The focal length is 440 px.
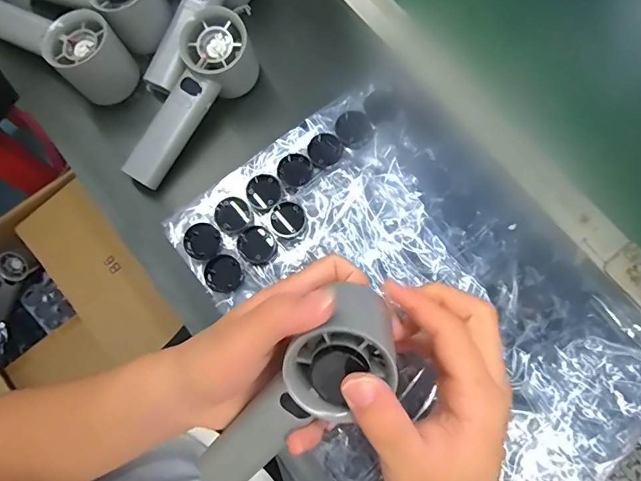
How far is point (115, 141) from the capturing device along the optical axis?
40.8cm

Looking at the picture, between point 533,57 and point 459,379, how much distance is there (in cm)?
85.7

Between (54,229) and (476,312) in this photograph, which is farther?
(54,229)

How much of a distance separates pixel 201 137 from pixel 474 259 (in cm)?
26.8

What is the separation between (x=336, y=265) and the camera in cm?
28.1

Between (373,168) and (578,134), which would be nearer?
(373,168)

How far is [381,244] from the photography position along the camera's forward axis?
0.36 metres

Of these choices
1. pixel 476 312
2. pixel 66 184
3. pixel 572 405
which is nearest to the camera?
pixel 476 312

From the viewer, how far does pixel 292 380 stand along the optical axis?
0.23 m

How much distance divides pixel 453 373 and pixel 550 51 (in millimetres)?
854

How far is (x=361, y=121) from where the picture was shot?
37.6 cm

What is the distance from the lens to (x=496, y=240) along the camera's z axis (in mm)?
370

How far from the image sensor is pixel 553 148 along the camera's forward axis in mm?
907

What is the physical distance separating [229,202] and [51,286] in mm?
687

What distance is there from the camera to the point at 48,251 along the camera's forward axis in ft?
2.70

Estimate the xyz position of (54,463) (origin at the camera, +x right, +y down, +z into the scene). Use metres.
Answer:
(-0.180, 0.150, 0.291)

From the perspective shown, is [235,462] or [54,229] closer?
[235,462]

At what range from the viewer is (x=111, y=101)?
39.1 centimetres

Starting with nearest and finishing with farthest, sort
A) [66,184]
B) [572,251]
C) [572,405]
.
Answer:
[572,405], [572,251], [66,184]

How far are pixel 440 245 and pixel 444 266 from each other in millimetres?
18

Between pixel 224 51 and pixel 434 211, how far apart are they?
22.3cm

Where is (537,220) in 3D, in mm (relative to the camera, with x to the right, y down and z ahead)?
(189, -17, 382)

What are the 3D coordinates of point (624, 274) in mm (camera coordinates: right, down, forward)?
(259, 29, 375)
